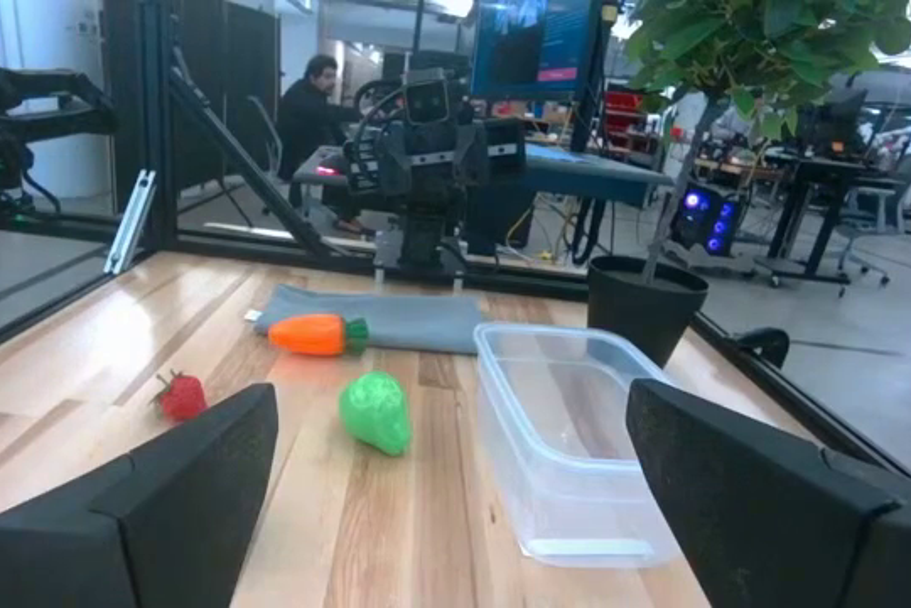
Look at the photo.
If only the right half of the picture were kept, would the orange carrot be cropped out?
A) no B) yes
B)
Coming at the orange carrot from the side opposite the gripper: is that from the right or left in the image?
A) right B) left
B)
